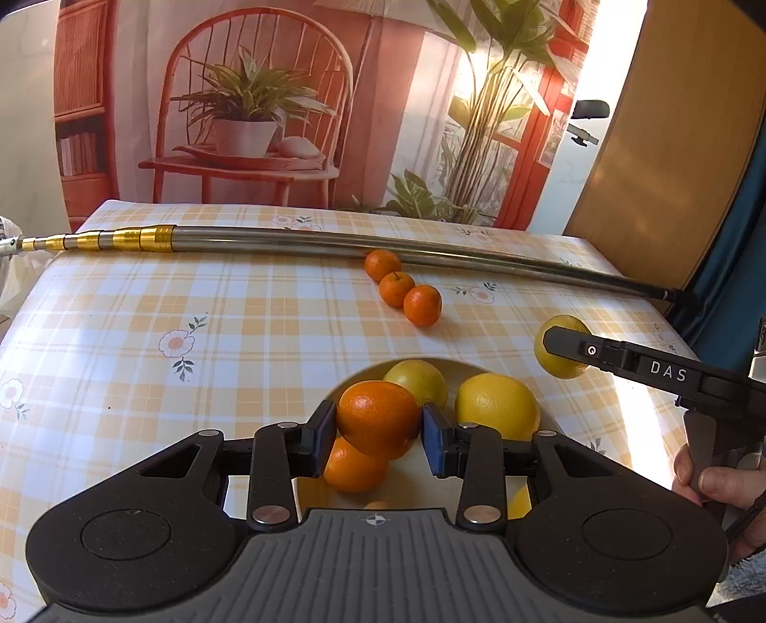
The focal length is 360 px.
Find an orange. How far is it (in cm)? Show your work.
Position in the image: (376, 416)
Edges: (337, 406), (419, 431)
Span in pixels = sqrt((419 - 337)^2 + (431 - 406)^2) = 86 px
Actual span ≈ 3.3 cm
Distance = focal length * actual span / span in pixels = 360 * 3.3 / 86 = 13.8 cm
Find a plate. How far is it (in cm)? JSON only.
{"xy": [411, 485], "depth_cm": 20.8}
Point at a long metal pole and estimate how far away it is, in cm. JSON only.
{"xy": [163, 238], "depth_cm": 32.9}
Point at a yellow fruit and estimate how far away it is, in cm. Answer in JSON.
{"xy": [498, 401], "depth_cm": 21.2}
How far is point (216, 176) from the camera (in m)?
0.70
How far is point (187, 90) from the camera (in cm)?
55.0
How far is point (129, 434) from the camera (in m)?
0.19
